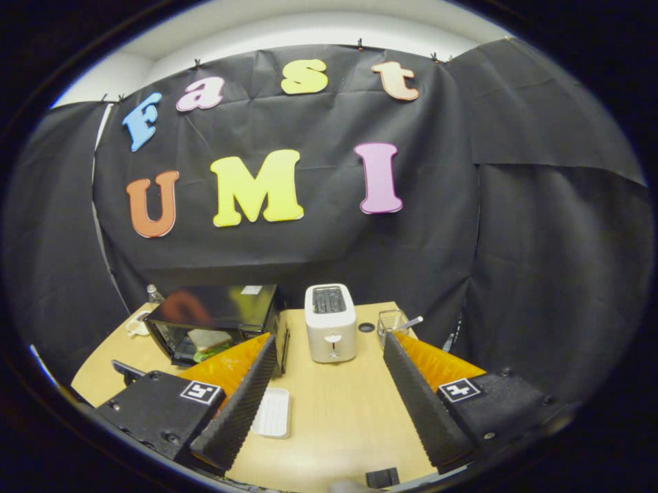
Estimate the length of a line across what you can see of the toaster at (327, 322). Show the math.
Real span ≈ 11.4 cm
Edges: (306, 325), (355, 320)
Span in the image = √((355 − 306)² + (325 − 320)²) = 49 px
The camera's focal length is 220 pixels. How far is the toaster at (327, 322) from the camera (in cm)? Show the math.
Distance = focal length × real span / span in the image = 220 × 11.4 / 49 = 51.2 cm
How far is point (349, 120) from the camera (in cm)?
69.2
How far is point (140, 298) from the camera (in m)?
0.830
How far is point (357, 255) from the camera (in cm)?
82.7
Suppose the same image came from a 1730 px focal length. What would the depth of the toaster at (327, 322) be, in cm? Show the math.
Distance = focal length × real span / span in the image = 1730 × 11.4 / 49 = 402.5 cm
